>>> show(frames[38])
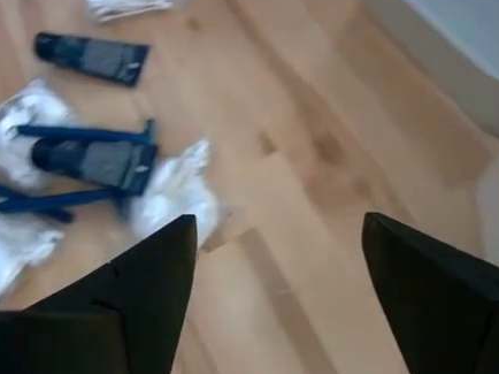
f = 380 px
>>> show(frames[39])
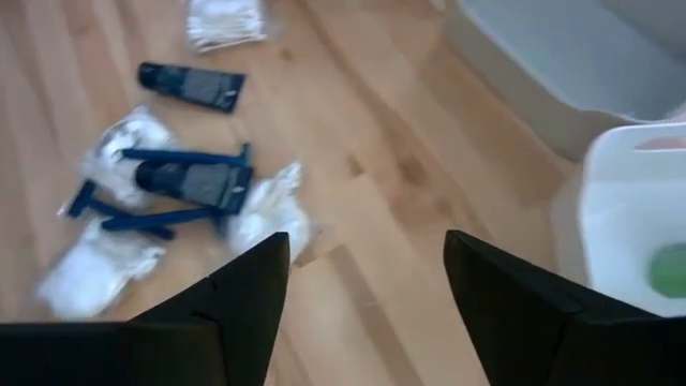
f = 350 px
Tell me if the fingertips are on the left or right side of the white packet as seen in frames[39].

right

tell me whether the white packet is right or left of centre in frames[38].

left

